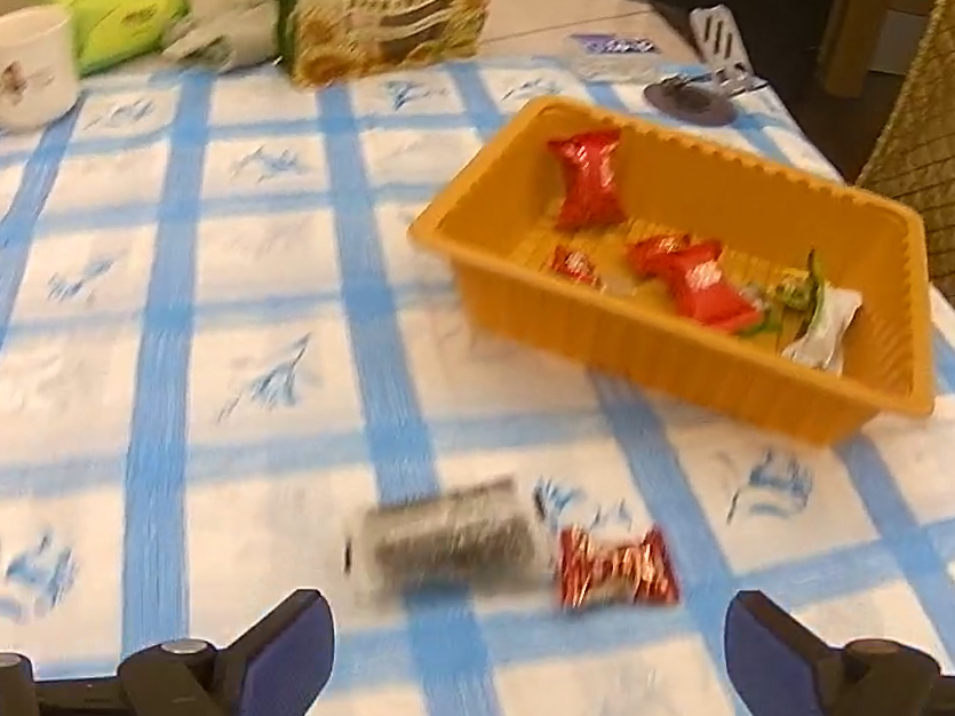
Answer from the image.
### Is this statement false or true: the white mug is smaller than the orange basket at [771, 213] in real life?
True

### Would the white mug be in the half of this photo touching the neighbouring image if the neighbour went on the left?
Yes

### From the viewpoint of someone facing the lens, which side is the white mug on when compared to the red candy at [594, 203], left or right?
Right

